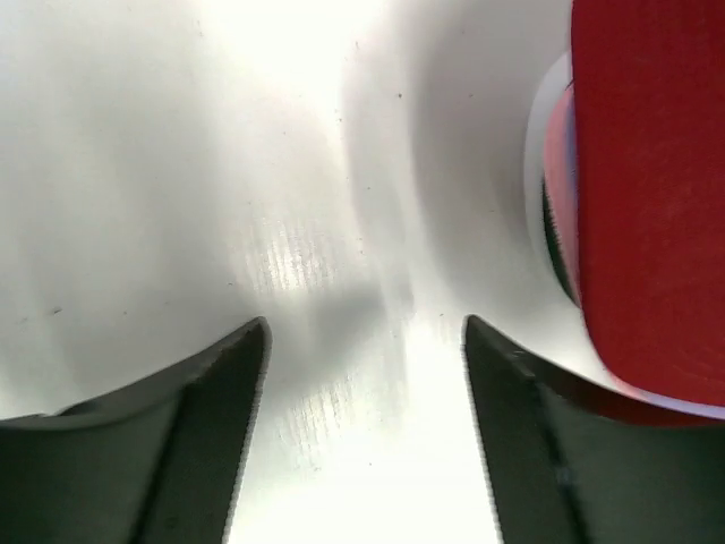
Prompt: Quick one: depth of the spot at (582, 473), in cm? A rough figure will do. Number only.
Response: 7

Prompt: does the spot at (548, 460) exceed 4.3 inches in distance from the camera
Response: no

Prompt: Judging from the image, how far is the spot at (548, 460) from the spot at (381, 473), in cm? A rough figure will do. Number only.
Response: 12

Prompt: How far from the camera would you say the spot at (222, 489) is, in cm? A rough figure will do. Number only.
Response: 11

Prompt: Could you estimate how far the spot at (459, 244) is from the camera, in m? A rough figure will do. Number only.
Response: 0.20

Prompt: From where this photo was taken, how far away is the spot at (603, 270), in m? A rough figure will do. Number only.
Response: 0.13

